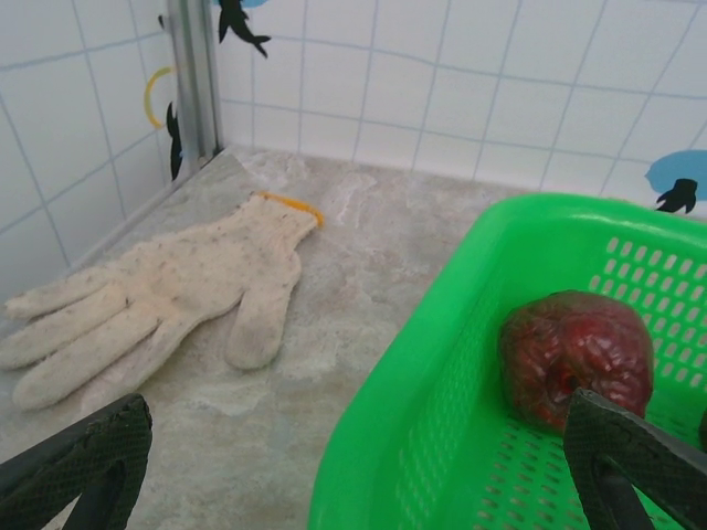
The white glove at (166,293) is how far from point (64,232) in inches? Answer: About 5.9 in.
depth from camera for point (607,118)
(in inches) Answer: About 18.3 in.
Distance between point (140,23) and point (102,198) please
(in inches) Answer: About 6.8 in.
